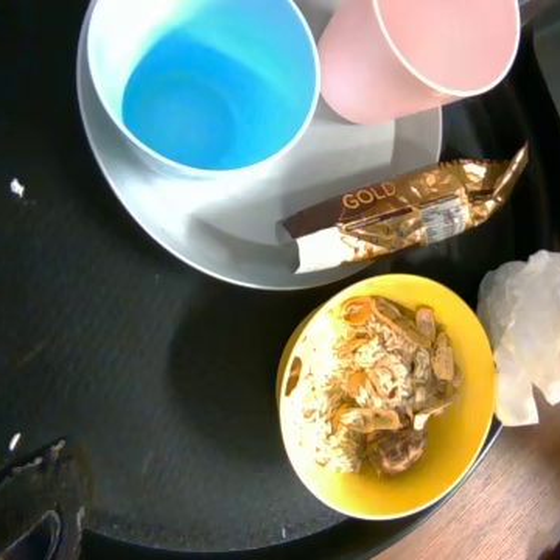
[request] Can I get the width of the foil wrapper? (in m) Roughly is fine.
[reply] Close to 0.04 meters.
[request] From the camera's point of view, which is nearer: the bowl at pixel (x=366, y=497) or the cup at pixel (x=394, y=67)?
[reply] The cup, I think.
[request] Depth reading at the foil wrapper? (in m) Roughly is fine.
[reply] It's roughly 0.27 meters from the lens.
